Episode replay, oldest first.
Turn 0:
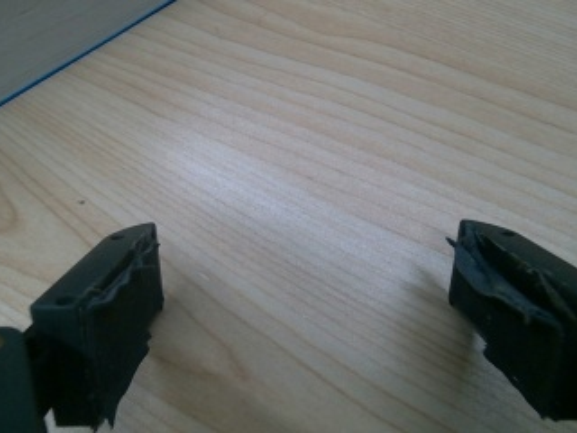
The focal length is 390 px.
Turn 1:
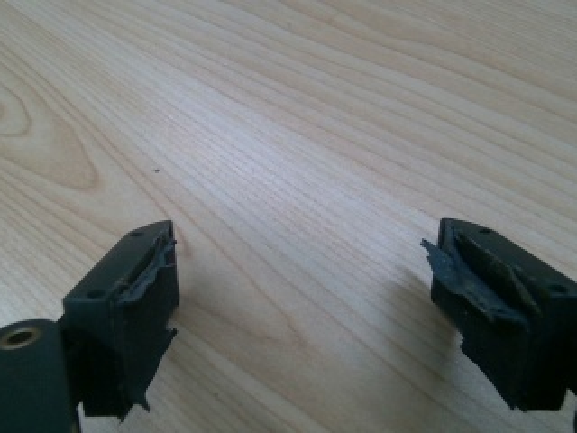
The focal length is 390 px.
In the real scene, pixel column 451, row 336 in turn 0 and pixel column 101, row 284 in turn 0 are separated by 82 millimeters, point to point.
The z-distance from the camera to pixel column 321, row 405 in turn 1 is 91 millimeters.
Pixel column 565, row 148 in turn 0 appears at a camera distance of 130 millimeters.
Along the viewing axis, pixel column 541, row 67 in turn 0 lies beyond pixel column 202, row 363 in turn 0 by 55 millimeters.
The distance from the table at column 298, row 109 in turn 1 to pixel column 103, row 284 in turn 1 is 97 millimeters.
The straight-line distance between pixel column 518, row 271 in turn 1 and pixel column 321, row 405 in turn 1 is 52 millimeters.
